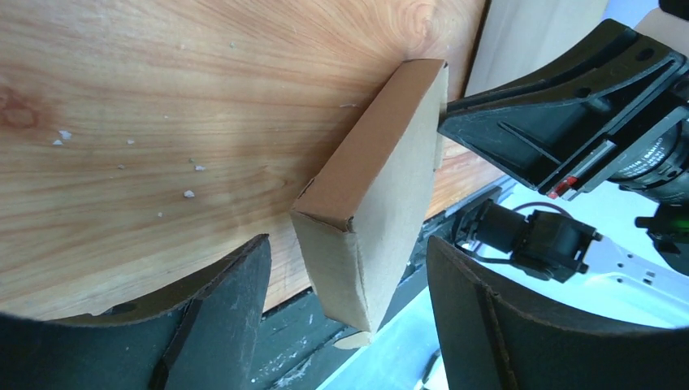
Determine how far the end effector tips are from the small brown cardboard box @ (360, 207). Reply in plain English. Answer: Distance from the fingertips to the small brown cardboard box: 2.9cm.
